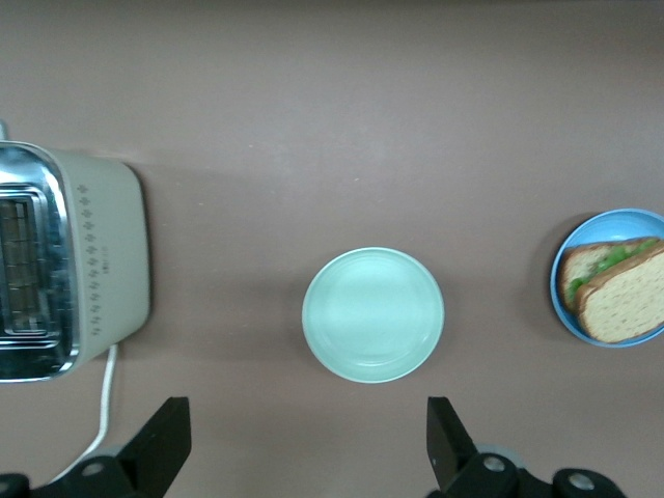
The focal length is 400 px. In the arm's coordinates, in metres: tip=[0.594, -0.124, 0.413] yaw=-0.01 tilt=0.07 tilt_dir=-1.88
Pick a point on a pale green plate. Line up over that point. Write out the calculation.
Pale green plate: pixel (372, 314)
Going straight down, the gripper lands at: (334, 252)
Gap right in the image ~ 0.055 m
Gap up in the image ~ -0.093 m
Image right, in the arm's axes = (cos(yaw), sin(yaw)) = (cos(-0.01), sin(-0.01)) = (1.000, -0.010)
Image up, in the arm's axes = (-sin(yaw), cos(yaw)) = (0.010, 1.000)
Move = gap right * image right + gap up * image up = 0.055 * (1.000, -0.010) + (-0.093) * (0.010, 1.000) = (0.054, -0.094) m
Goal = tip + move = (0.594, -0.124) + (0.054, -0.094) = (0.648, -0.218) m
Distance to move = sqrt(0.054**2 + (-0.094)**2) = 0.108 m
Already lined up (within 0.02 m)? 0.108 >= 0.02, so no
